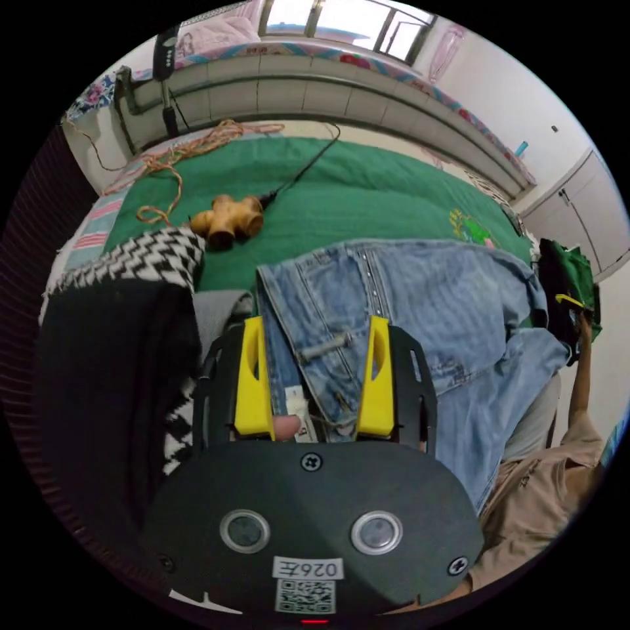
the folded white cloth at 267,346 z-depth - no folded white cloth visible
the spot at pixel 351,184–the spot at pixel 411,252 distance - 0.247m
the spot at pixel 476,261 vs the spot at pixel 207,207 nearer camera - the spot at pixel 207,207
